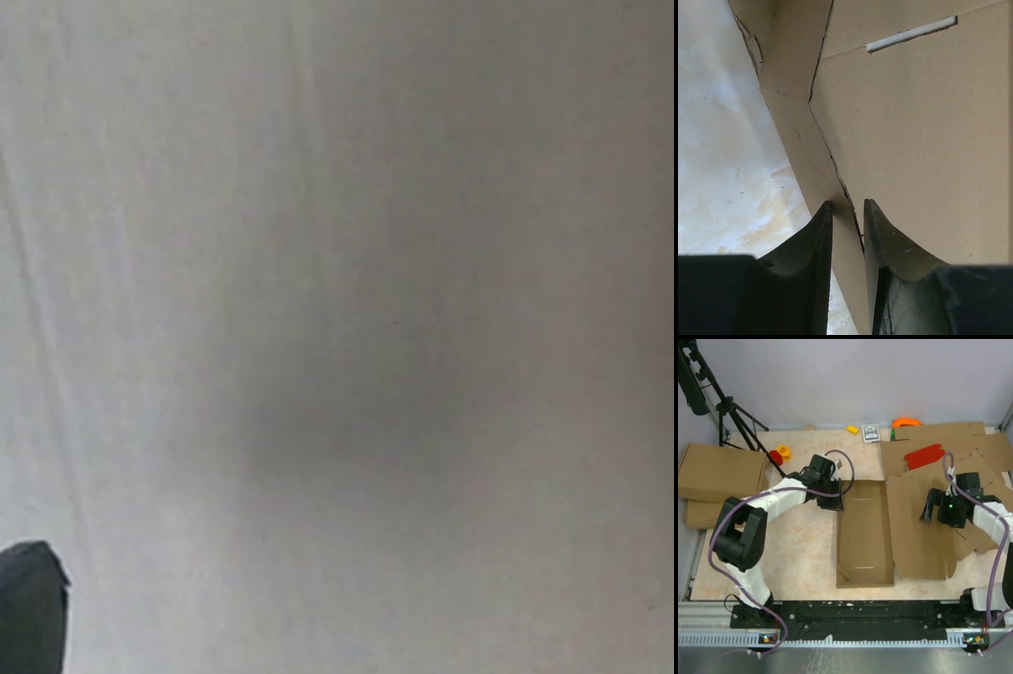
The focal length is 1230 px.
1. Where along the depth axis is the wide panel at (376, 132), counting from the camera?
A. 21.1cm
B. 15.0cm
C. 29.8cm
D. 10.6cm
B.
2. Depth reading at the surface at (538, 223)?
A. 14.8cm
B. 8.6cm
A.
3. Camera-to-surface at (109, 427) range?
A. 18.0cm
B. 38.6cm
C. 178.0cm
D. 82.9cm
A.
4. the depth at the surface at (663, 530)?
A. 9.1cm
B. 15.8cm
B.
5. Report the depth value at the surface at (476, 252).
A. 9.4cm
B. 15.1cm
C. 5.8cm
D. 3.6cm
B.
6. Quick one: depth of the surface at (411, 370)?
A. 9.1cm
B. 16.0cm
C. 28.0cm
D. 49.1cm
B.
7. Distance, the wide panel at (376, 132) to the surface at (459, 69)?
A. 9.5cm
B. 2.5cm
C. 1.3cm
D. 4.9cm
C.
